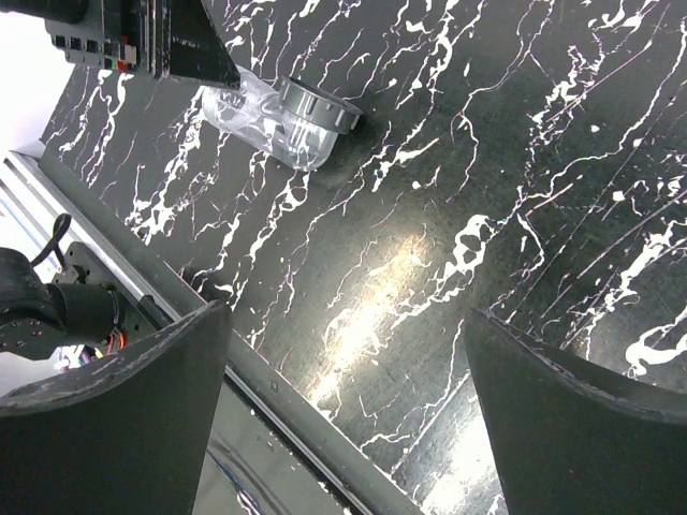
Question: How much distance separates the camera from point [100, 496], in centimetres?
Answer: Point [100, 496] sits about 7.5 cm away.

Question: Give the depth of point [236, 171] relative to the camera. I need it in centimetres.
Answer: Approximately 40.3 cm.

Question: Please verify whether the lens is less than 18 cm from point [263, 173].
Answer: Nope

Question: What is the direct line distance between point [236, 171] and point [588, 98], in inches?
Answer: I'd say 11.7 in.

